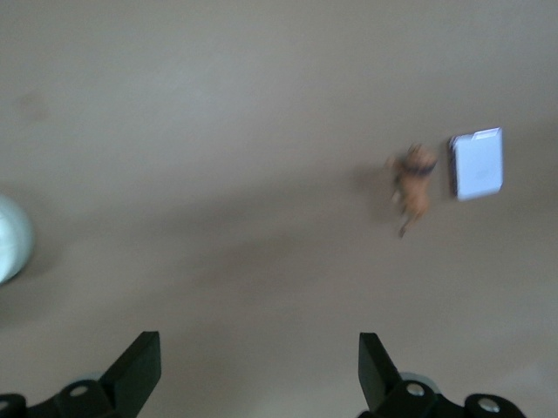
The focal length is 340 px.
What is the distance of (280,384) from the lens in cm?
49.3

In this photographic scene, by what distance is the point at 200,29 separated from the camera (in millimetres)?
380

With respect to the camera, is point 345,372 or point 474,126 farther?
point 345,372

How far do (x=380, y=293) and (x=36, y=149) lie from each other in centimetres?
47.5

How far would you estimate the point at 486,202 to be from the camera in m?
0.494

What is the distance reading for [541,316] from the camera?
559 millimetres

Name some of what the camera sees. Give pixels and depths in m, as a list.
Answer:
- lion statue [413,186]: 0.465 m
- phone [478,164]: 0.461 m

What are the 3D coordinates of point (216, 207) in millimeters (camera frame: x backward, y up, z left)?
(-424, 6, 82)

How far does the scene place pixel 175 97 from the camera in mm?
390

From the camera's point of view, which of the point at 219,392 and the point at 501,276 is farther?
the point at 501,276

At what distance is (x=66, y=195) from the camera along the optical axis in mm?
389

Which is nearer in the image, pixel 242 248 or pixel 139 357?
pixel 139 357

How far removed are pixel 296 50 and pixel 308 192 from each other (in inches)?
6.84

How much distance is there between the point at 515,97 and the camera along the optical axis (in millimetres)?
468

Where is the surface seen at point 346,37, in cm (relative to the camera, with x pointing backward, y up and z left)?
(-41.1, 21.5, -7.9)

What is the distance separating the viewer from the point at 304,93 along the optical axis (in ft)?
1.364

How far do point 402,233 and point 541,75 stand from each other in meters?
0.294

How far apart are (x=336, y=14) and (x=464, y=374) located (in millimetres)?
580
